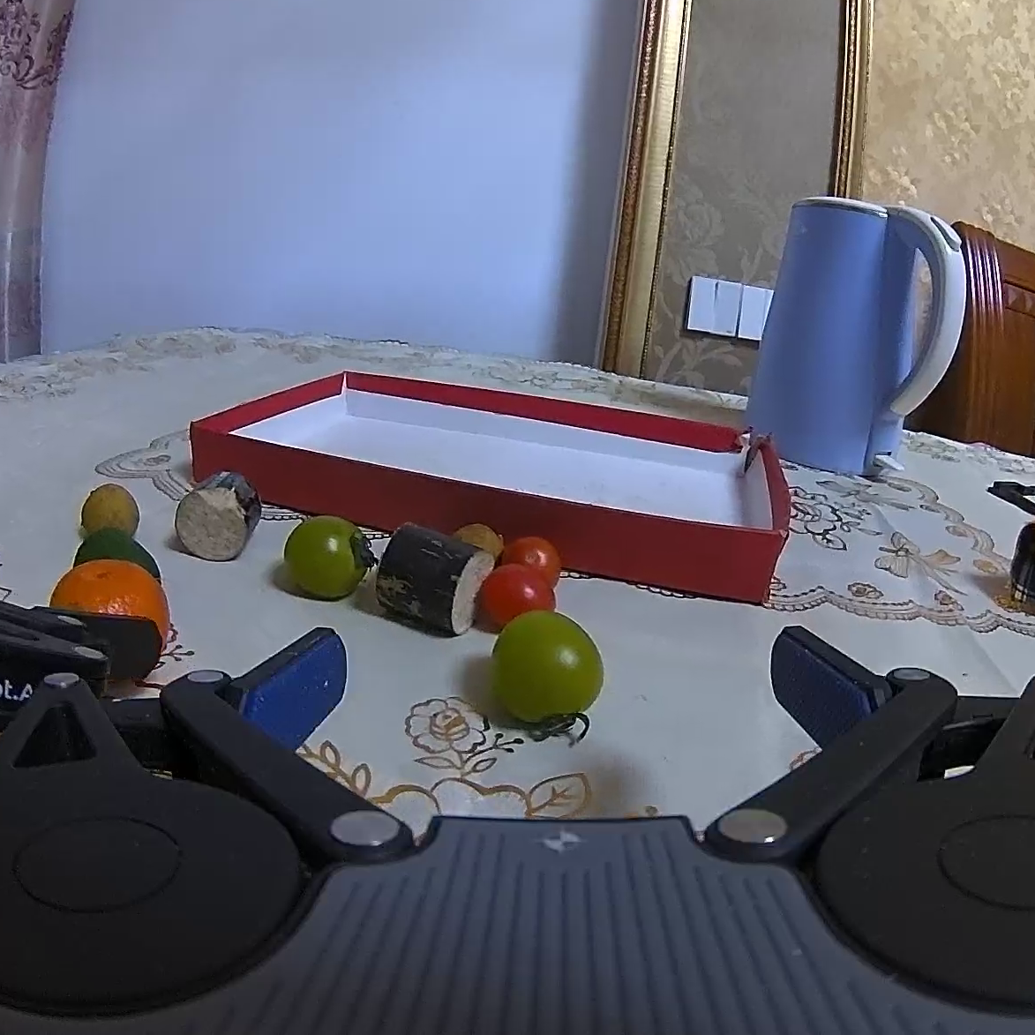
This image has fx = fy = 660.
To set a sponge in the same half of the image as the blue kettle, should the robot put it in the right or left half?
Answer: right
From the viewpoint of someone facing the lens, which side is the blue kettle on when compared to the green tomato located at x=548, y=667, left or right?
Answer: left
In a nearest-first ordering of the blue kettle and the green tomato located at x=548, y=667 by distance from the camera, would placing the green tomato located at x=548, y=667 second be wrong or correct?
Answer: wrong
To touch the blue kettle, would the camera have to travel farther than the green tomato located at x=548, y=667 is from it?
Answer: yes
